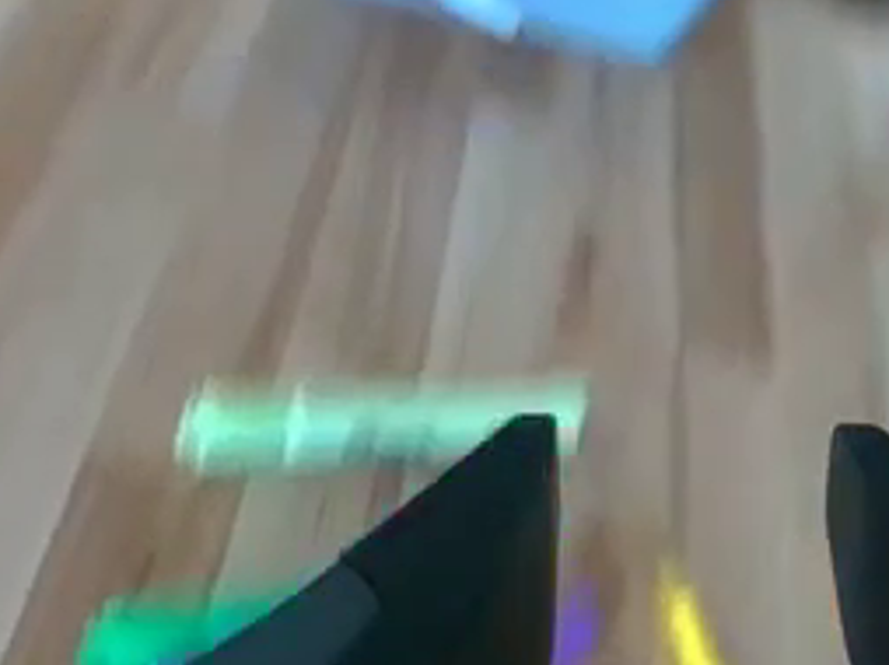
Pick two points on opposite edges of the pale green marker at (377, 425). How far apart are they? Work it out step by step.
True size ≈ 12.5 cm
Edges: (179, 431), (581, 419)
Size in pixels = √((581 − 179)² + (431 − 419)²) = 402 px
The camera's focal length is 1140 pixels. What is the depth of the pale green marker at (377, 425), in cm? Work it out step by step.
Distance from the camera = focal length × true size ÷ size in pixels = 1140 × 12.5 ÷ 402 = 35.4 cm
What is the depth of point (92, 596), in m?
0.29
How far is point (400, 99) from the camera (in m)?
0.44
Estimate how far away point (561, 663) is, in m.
0.32
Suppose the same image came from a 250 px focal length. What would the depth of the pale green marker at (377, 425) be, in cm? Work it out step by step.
Distance from the camera = focal length × true size ÷ size in pixels = 250 × 12.5 ÷ 402 = 7.8 cm
